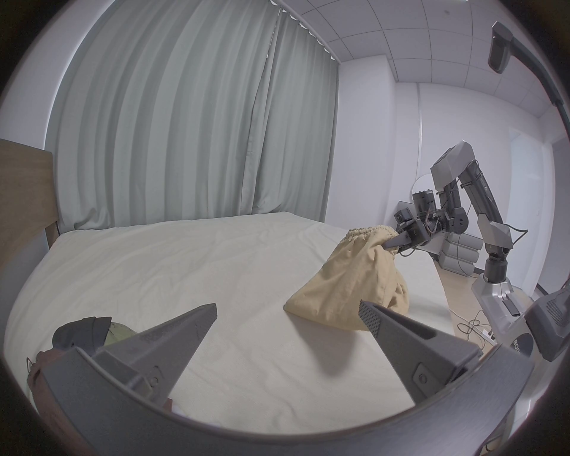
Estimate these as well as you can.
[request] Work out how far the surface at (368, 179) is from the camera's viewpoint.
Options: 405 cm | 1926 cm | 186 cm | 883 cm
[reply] 186 cm
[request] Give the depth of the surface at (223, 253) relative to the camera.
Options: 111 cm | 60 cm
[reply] 60 cm
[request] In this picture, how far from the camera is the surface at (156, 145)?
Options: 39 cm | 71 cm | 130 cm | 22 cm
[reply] 71 cm
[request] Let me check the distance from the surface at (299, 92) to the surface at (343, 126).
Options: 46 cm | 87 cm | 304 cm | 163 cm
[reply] 87 cm
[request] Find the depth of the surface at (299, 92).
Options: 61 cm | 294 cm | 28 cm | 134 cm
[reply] 134 cm
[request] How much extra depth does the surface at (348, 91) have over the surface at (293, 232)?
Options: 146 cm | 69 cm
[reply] 69 cm
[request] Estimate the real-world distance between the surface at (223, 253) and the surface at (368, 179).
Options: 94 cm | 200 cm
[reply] 200 cm
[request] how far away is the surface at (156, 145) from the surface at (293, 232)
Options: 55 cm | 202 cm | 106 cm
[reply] 106 cm
